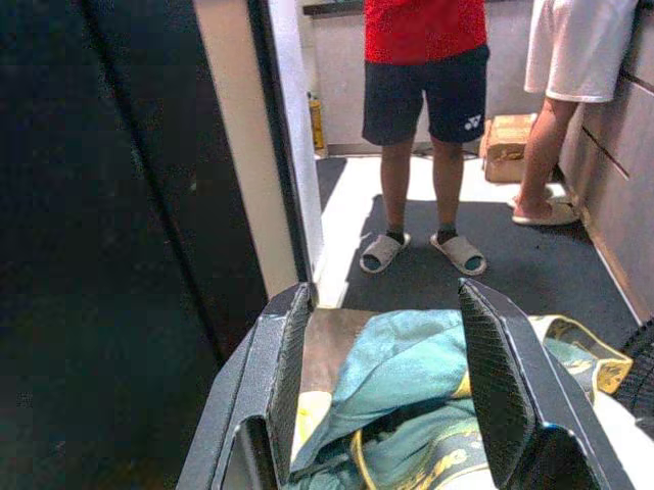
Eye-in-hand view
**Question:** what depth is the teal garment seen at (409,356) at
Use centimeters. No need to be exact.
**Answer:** I'd say 28 cm.

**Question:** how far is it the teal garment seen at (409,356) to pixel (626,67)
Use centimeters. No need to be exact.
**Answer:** Just about 147 cm.

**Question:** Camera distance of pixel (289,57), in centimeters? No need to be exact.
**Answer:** 104 cm from the camera.

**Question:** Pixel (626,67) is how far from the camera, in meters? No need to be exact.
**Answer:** About 1.28 m.

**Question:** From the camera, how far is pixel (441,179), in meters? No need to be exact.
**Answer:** 1.37 m, roughly.

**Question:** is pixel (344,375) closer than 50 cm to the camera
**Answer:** yes

